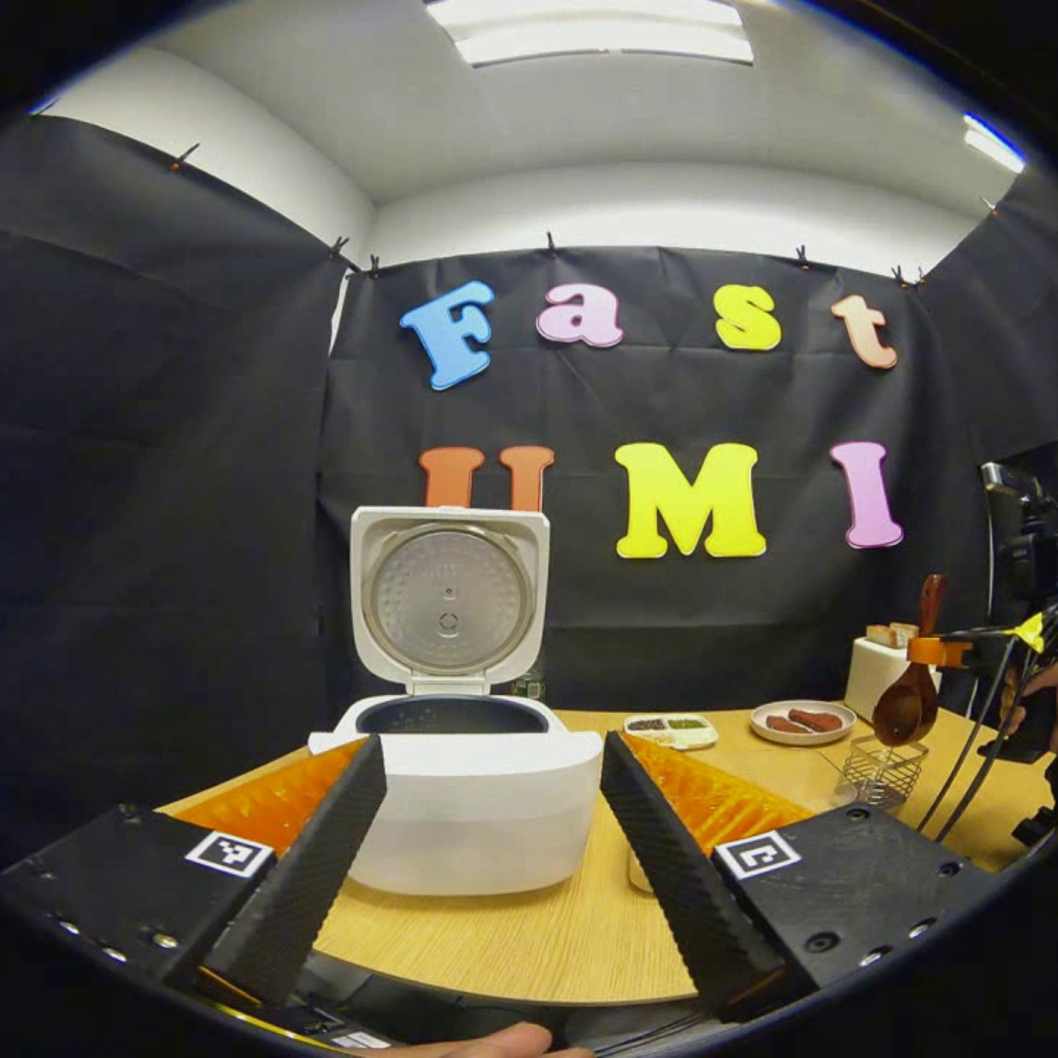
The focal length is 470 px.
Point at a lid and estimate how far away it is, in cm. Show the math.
Location: (445, 560)
Edge pixels: (351, 600), (544, 600)
Span in the image = 544 - 351 = 193 px
Real span ≈ 23.5 cm
Distance from the camera = focal length · real span / span in the image = 470 · 23.5 / 193 = 57.2 cm
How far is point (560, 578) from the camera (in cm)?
103.5
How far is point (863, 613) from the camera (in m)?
0.86
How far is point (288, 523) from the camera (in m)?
1.03
